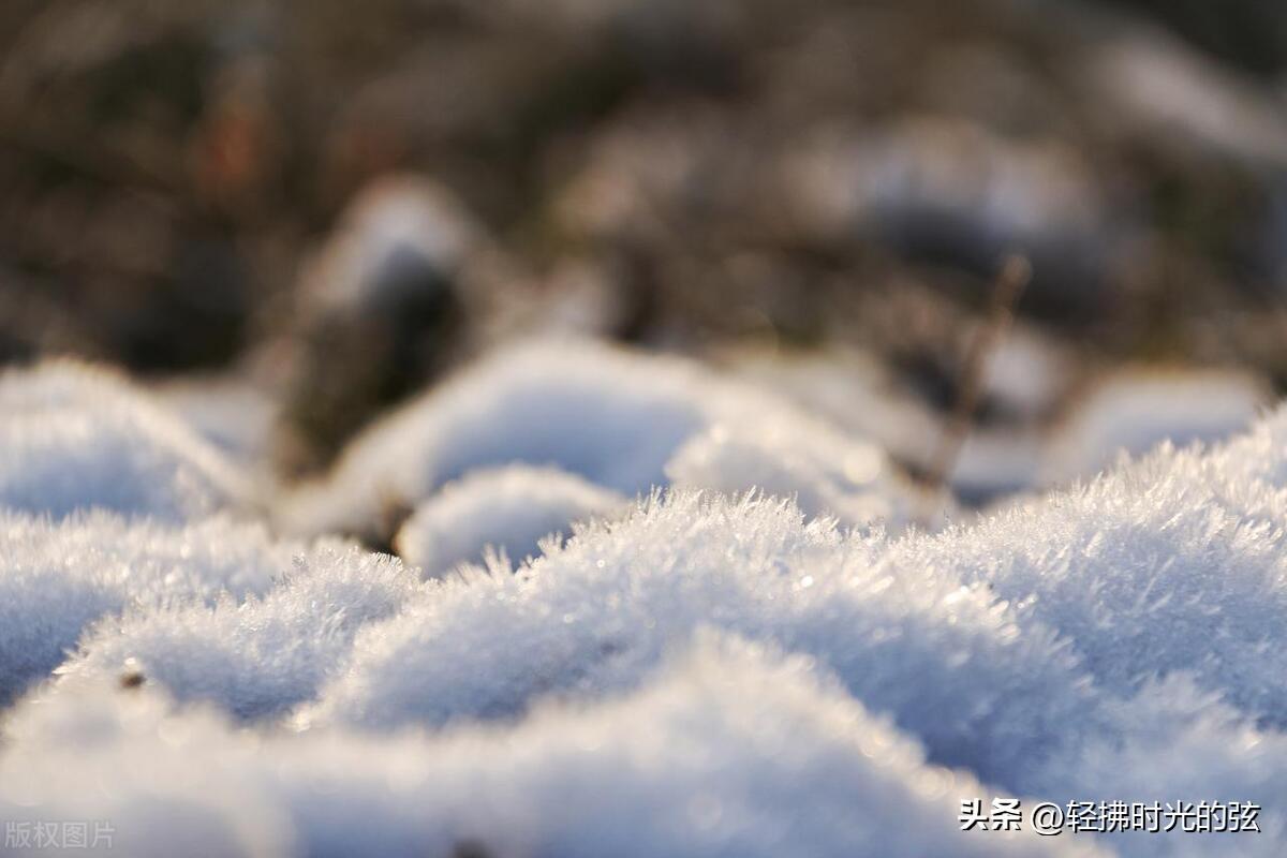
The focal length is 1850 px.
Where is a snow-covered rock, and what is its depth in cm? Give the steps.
Location: (565, 434)
Endpoints: (287, 507), (874, 450)
Size in pixels = sqrt((874 - 287)**2 + (507 - 450)**2) = 590 px
True size ~ 11.7 cm
Depth = focal length * true size / size in pixels = 1850 * 11.7 / 590 = 36.7 cm
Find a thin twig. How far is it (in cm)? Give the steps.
Location: (977, 366)
Endpoints: (935, 489), (1018, 255)
Size in pixels = sqrt((1018 - 935)**2 + (489 - 255)**2) = 248 px
True size ~ 5.1 cm
Depth = focal length * true size / size in pixels = 1850 * 5.1 / 248 = 38.0 cm
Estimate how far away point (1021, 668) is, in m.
0.251
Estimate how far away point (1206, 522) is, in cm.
26.9
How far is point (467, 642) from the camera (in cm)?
25.0
